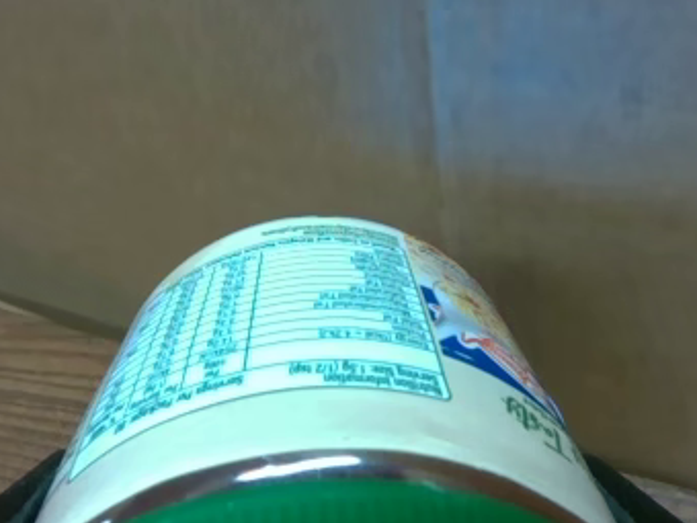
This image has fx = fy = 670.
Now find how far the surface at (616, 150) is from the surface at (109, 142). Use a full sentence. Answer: Measured point to point, the surface at (109, 142) and the surface at (616, 150) are 172 millimeters apart.
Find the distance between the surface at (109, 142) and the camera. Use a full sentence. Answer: From the look of it, the surface at (109, 142) is 239 millimeters from the camera.
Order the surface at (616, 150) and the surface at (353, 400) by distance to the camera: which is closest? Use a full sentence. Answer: When the surface at (616, 150) and the surface at (353, 400) are compared by distance to the camera, the closer is the surface at (353, 400).
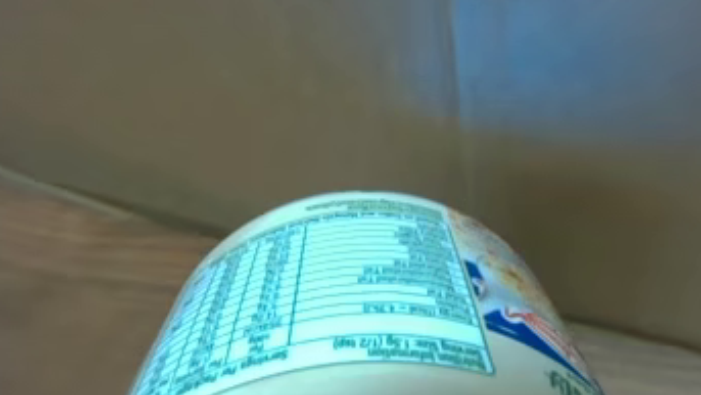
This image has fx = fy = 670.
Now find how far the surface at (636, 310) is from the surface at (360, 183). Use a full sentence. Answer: Measured point to point, the surface at (360, 183) and the surface at (636, 310) are 132 millimeters apart.
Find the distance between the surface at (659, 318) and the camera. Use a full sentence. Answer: From the look of it, the surface at (659, 318) is 275 millimeters from the camera.
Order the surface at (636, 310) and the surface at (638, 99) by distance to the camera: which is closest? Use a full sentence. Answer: When the surface at (636, 310) and the surface at (638, 99) are compared by distance to the camera, the closer is the surface at (638, 99).
